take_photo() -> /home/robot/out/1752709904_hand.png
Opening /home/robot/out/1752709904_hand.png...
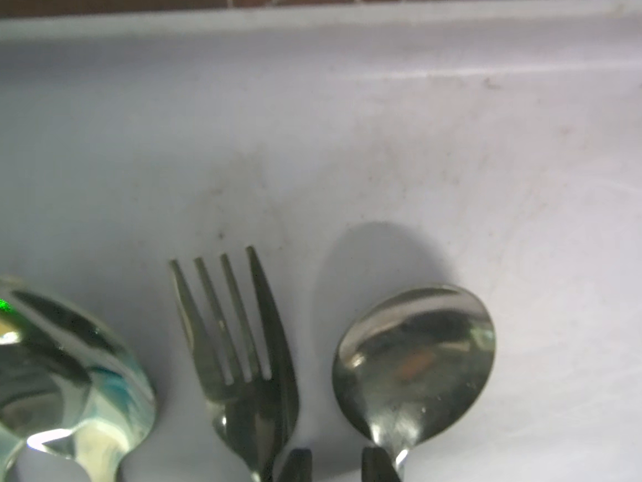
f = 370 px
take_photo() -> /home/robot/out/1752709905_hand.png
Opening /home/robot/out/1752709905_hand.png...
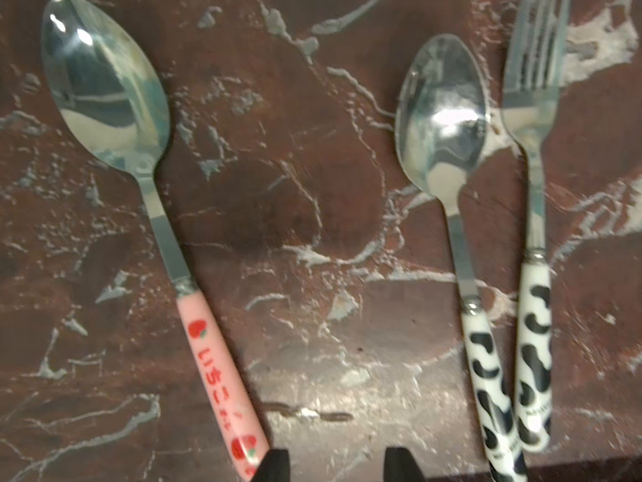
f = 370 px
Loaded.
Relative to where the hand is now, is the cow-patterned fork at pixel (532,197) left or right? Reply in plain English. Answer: To center on the cow-patterned fork at pixel (532,197), the arm must translate right.
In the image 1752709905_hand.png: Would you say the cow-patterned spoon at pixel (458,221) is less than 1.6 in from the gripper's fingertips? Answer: No.
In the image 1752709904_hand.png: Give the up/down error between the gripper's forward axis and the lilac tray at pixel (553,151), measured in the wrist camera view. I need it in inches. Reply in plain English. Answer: The vertical component of the lilac tray at pixel (553,151)'s offset from the gripper axis, in the wrist image, is 3 in up.
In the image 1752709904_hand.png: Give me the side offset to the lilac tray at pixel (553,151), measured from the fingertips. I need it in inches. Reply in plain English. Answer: The sideways correction needed to align the end effector with the lilac tray at pixel (553,151) is 2 in to the right.
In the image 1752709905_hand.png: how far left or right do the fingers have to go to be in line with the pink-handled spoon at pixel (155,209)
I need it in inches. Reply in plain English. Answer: With respect to the gripper tips, the lateral displacement of the pink-handled spoon at pixel (155,209) is 3 in to the left.
